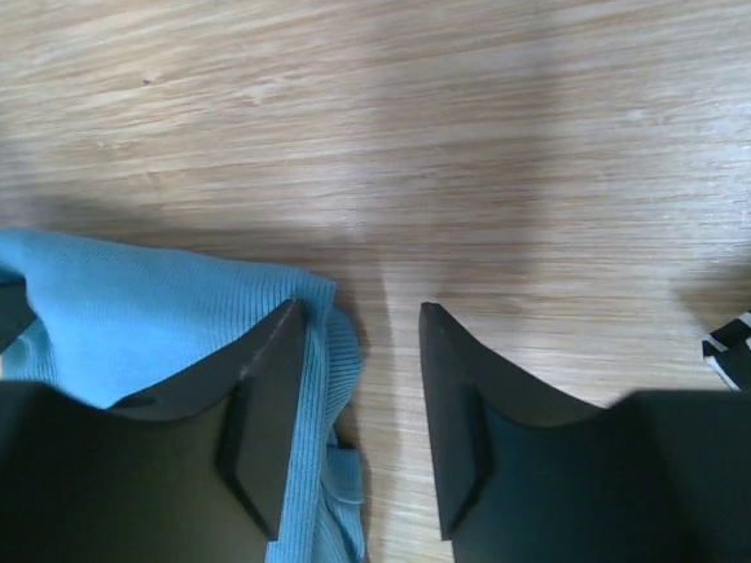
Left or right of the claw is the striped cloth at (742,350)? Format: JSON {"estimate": "right"}
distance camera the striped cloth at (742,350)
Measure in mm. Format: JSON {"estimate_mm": 110}
